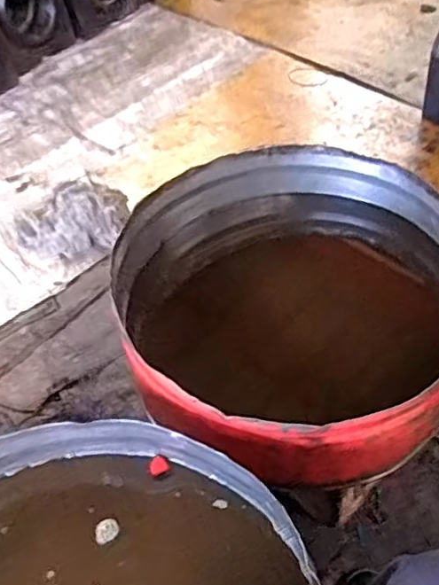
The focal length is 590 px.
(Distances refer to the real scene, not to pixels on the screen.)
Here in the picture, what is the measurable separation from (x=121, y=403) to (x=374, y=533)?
50.6 centimetres

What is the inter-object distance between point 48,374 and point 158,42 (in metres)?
1.256

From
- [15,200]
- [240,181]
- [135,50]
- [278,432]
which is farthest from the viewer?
[135,50]

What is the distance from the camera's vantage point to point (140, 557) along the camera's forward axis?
0.668 metres

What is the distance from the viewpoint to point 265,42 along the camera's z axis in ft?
6.354

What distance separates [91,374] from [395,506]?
63.5 cm

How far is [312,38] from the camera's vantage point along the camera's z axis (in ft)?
6.360

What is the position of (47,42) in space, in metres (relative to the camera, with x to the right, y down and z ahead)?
(-0.505, -0.747, 2.081)

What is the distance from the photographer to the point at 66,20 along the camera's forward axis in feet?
6.924

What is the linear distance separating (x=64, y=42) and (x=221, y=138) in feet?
2.487

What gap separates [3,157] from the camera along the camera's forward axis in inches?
68.44

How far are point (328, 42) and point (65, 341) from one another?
1.266 m

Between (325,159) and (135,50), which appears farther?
(135,50)

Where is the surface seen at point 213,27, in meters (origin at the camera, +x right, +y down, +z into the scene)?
(0.002, -0.814, 2.036)

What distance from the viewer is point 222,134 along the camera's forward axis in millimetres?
1678

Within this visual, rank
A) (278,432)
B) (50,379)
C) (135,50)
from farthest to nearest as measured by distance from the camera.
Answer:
1. (135,50)
2. (50,379)
3. (278,432)

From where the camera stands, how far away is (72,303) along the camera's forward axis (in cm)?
133.1

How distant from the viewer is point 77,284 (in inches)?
53.92

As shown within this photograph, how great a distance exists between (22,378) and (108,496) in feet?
1.719

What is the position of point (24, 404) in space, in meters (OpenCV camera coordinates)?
(-0.353, 0.217, 1.151)

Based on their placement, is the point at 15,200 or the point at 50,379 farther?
the point at 15,200

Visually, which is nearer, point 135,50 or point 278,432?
point 278,432

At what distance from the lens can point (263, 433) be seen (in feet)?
2.276
